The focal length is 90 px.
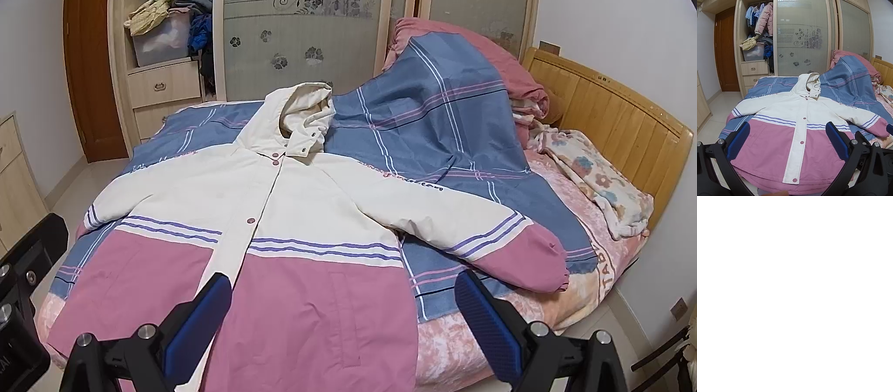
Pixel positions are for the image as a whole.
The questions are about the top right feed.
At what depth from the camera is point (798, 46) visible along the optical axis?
1151 millimetres

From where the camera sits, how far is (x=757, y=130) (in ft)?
1.264

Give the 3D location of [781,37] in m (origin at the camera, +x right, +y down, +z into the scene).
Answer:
(-0.169, -0.826, 1.057)

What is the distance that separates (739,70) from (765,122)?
1171 mm

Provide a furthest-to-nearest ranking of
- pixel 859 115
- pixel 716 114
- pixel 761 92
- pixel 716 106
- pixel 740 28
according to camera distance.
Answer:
1. pixel 716 106
2. pixel 716 114
3. pixel 740 28
4. pixel 761 92
5. pixel 859 115

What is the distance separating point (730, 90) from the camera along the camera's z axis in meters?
1.839

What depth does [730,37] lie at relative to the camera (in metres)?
1.234

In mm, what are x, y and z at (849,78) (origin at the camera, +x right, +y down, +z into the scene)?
(570, -197, 835)

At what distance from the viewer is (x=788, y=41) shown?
1097mm

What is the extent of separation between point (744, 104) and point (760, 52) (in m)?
0.974

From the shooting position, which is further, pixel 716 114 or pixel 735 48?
pixel 716 114

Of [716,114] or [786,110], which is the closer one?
[786,110]

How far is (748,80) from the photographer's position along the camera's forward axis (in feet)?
4.457

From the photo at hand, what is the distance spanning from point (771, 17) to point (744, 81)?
1.119 meters

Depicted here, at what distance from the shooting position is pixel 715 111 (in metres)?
1.212

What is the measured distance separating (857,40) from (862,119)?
1.504 meters

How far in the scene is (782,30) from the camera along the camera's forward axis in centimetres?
100.8
